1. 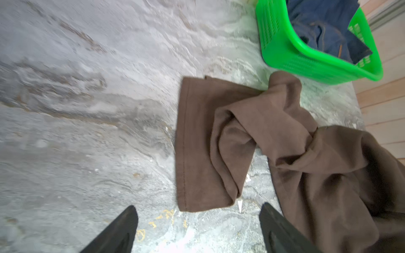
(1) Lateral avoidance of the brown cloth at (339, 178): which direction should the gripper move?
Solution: left
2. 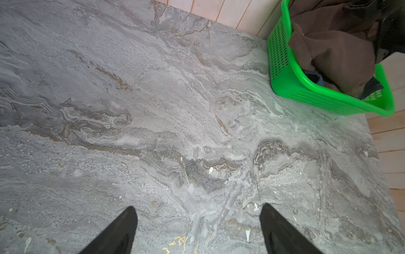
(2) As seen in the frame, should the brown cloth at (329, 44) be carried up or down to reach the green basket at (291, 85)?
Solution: down
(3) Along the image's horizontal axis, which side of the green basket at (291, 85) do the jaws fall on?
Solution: left
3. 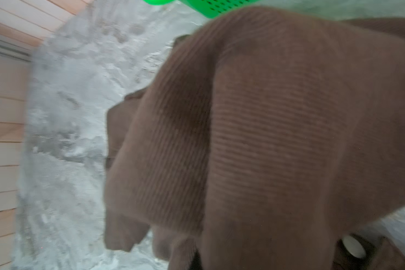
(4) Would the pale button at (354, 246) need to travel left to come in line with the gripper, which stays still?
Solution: Yes.
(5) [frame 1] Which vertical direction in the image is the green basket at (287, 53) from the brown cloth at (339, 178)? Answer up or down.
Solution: up
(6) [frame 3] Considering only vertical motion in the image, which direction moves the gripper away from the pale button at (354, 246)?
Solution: up
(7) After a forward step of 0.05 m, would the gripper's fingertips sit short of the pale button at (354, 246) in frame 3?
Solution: No.
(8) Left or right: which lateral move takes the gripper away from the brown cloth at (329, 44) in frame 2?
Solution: left
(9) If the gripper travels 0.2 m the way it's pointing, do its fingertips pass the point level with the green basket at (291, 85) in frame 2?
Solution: No.
